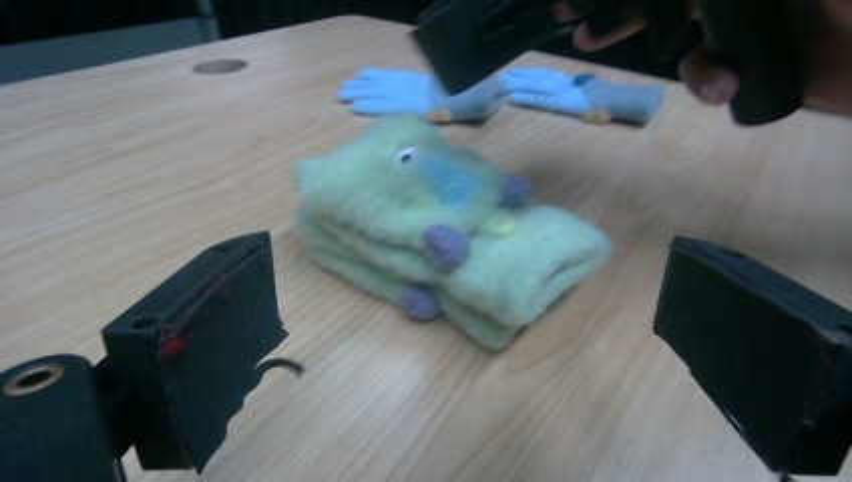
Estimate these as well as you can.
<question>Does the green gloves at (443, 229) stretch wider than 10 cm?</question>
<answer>No.</answer>
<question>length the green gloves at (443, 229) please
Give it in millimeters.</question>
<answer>I'd put the green gloves at (443, 229) at 105 mm.</answer>
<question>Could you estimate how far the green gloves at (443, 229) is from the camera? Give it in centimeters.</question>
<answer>Approximately 15.2 cm.</answer>
